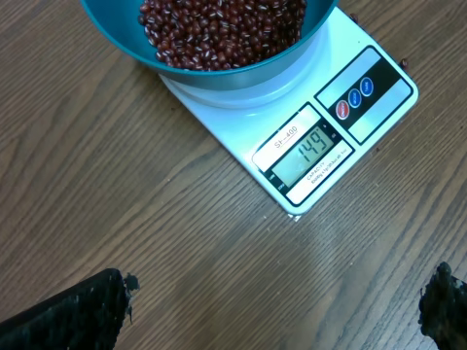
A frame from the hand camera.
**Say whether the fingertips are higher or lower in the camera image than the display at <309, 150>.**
Lower.

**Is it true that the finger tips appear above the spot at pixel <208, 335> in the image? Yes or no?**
Yes.

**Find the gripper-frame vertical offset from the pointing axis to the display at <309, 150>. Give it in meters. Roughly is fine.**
Down 0.02m.

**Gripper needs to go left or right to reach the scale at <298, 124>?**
Right.

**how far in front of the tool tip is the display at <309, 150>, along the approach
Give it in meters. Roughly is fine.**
0.17m.

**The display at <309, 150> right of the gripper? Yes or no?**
Yes.

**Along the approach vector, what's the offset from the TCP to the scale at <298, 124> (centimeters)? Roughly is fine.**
18cm.

